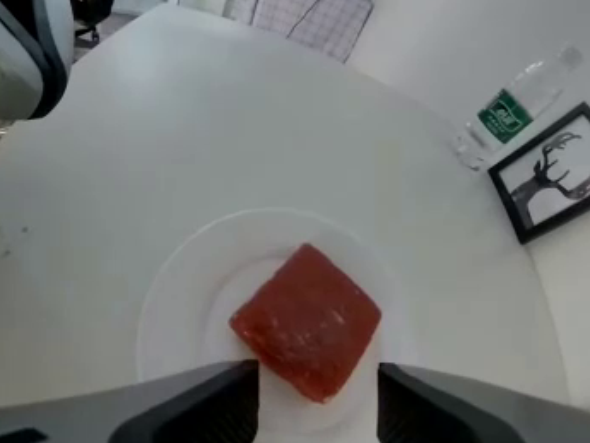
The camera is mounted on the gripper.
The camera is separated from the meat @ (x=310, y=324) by 0.12 metres.
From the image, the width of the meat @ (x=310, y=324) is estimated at 0.06 metres.
